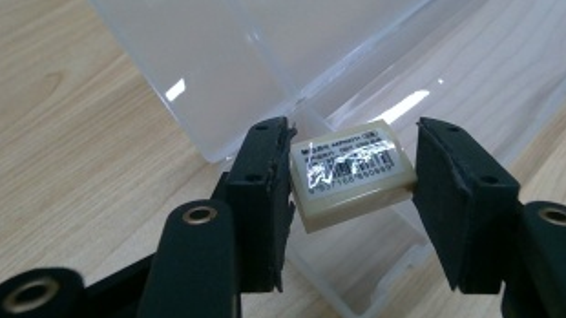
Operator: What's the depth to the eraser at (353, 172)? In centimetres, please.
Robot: 9.5 cm
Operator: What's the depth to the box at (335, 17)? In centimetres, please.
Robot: 16.5 cm
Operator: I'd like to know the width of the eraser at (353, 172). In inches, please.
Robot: 1.1 in
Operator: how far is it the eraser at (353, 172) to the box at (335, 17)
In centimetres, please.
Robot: 9.1 cm
